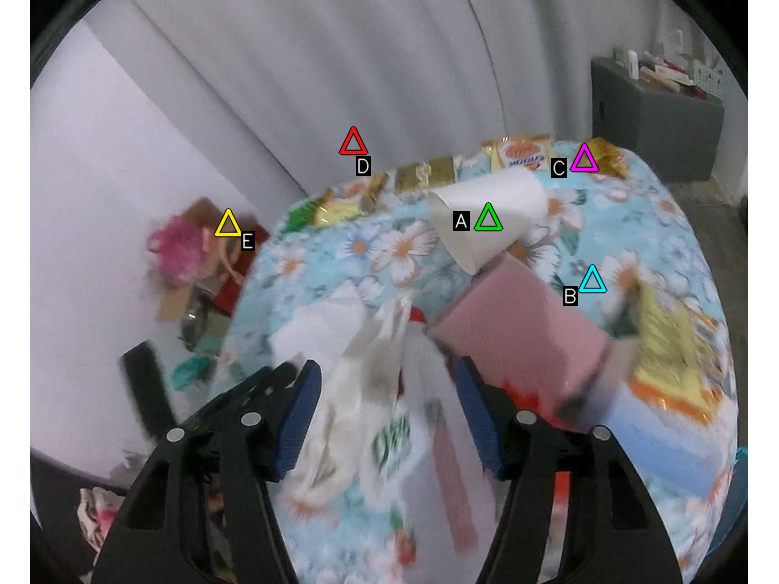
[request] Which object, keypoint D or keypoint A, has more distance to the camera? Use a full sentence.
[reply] Of the two, keypoint D and keypoint A, the farther is keypoint D.
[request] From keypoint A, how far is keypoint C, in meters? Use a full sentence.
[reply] Going straight from keypoint A to keypoint C covers 0.188 m.
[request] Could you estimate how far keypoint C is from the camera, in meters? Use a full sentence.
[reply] From the viewpoint of this photo, keypoint C is 0.224 m away.
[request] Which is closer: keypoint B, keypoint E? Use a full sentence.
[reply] Of keypoint B and keypoint E, the shallower in depth is keypoint B.
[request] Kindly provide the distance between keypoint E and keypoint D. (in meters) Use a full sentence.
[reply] The 3D distance between keypoint E and keypoint D comes to 0.535 m.
